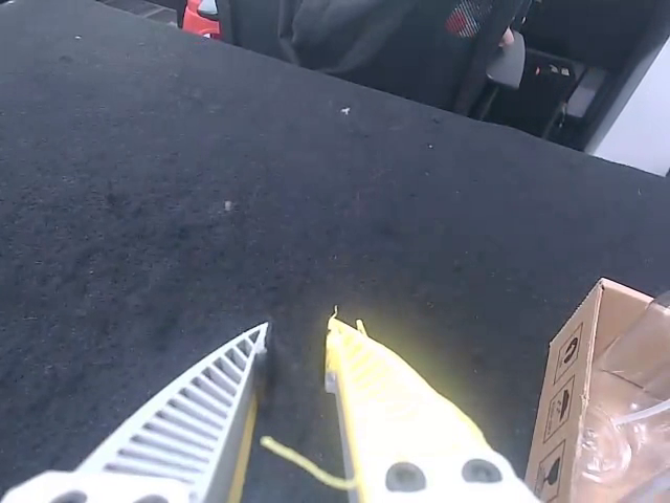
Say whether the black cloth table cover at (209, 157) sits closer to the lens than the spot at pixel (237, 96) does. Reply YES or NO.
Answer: YES
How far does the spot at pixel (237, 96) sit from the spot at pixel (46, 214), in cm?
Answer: 17.9
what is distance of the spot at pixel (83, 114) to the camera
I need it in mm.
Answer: 347
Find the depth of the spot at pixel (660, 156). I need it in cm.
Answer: 105.5
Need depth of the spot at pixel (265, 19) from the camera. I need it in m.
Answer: 0.616
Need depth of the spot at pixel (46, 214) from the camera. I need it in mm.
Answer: 275
